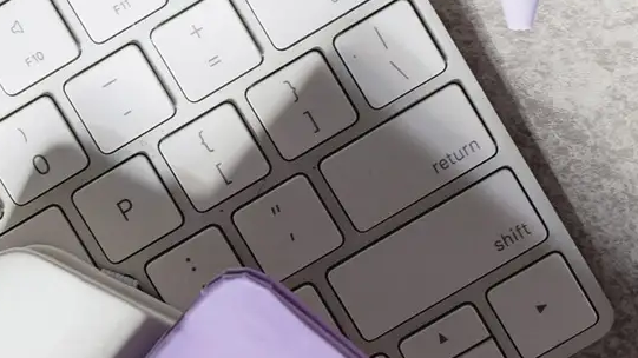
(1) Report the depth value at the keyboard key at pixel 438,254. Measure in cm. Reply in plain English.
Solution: I'd estimate 39.1 cm.
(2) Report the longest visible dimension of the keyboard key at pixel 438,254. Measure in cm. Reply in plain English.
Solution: I'd say 4.2 cm.
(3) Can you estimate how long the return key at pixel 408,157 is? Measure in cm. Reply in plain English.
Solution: 3.2 cm end to end.
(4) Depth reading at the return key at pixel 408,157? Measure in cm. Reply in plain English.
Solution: Looks like 39.1 cm.
